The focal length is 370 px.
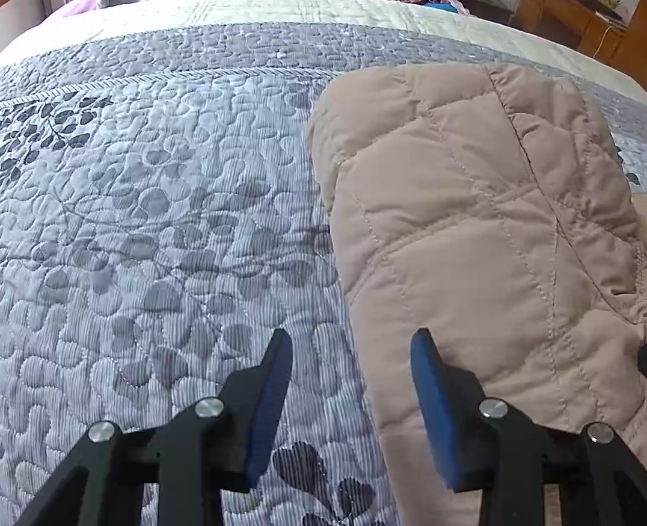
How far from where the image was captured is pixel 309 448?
16.5 cm

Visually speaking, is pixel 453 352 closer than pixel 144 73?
Yes

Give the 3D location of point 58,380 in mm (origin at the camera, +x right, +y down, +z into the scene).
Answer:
(-154, 68, 166)

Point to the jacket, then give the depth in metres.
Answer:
[482,216], 0.143 metres

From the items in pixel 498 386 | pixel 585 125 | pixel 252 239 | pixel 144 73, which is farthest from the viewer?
pixel 144 73

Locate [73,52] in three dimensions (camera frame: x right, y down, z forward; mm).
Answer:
(-371, -297, 379)

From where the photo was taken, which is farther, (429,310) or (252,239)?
(252,239)

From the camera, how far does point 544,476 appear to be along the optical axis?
60mm

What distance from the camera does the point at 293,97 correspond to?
1.063ft

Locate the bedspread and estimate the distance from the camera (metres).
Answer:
(109, 228), 0.225 metres

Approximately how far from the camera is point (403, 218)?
153 mm

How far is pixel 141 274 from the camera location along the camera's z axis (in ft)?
0.69

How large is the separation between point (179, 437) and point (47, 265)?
211 millimetres

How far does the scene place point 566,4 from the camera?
162.0 cm

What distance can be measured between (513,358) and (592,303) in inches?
1.91

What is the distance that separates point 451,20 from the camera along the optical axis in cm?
53.0

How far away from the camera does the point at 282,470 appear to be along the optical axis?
15.8 cm

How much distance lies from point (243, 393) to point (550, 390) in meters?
0.10

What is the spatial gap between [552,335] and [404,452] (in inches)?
2.82
